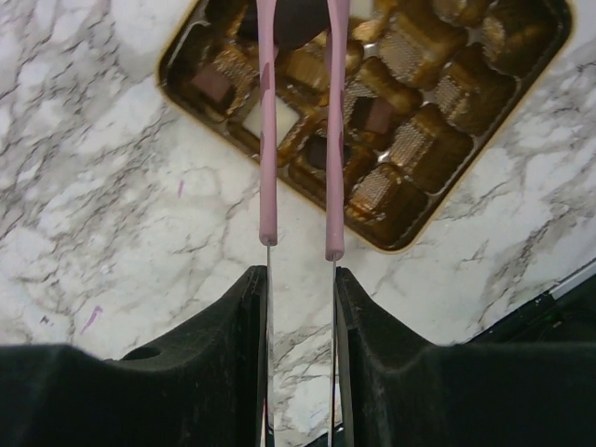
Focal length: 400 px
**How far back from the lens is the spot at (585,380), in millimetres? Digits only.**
31

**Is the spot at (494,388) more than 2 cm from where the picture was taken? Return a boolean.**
true

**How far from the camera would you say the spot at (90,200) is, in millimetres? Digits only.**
291

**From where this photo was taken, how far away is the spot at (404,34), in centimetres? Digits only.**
23.5

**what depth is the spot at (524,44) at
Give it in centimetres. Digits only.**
25.3

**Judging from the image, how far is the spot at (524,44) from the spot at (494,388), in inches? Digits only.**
11.4

